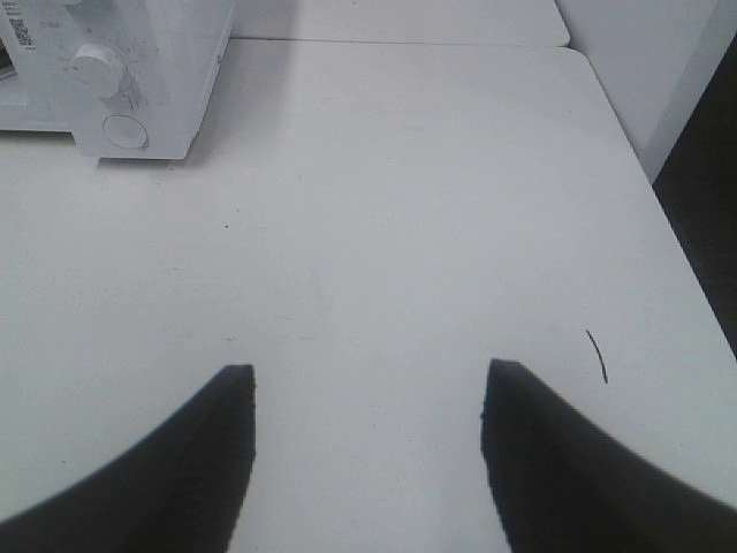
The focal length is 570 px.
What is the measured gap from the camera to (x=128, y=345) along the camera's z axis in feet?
1.354

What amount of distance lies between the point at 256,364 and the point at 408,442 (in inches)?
4.65

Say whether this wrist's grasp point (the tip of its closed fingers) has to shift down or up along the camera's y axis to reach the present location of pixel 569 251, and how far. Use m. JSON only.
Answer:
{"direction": "up", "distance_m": 0.034}

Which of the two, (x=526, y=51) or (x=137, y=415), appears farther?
(x=526, y=51)

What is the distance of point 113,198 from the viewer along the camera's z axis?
1.656 ft

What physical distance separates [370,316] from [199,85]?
0.276 meters

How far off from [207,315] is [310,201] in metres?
0.142

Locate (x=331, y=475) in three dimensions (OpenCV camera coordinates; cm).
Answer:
(-2.3, 13.6, 35.8)

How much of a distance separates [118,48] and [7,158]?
18.9 cm

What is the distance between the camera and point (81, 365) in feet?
1.314

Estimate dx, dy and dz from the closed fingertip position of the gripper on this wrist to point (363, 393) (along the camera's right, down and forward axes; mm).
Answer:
(-4, 64, 274)

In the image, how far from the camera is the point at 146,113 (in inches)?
18.57

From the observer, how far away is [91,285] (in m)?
0.445

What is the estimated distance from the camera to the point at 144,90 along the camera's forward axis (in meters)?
0.455

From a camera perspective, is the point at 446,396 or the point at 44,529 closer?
the point at 44,529

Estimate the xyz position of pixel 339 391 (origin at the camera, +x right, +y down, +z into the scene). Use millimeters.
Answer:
(-20, 93, 395)

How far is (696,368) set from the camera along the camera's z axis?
1.370 ft

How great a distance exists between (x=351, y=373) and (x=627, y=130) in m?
0.398

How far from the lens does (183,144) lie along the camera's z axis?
0.498 m

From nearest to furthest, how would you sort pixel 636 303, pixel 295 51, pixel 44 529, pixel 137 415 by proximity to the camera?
1. pixel 44 529
2. pixel 137 415
3. pixel 636 303
4. pixel 295 51

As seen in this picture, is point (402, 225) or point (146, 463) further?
point (402, 225)

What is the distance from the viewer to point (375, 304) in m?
0.442

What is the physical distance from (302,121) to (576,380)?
35.8 centimetres

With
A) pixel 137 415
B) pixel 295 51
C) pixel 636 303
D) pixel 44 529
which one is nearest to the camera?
pixel 44 529

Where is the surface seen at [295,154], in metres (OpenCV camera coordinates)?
(-0.070, -0.096, 0.553)

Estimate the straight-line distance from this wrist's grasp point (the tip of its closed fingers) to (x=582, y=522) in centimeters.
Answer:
5.3

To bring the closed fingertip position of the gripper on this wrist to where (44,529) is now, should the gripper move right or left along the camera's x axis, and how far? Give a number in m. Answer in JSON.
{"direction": "left", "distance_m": 0.035}
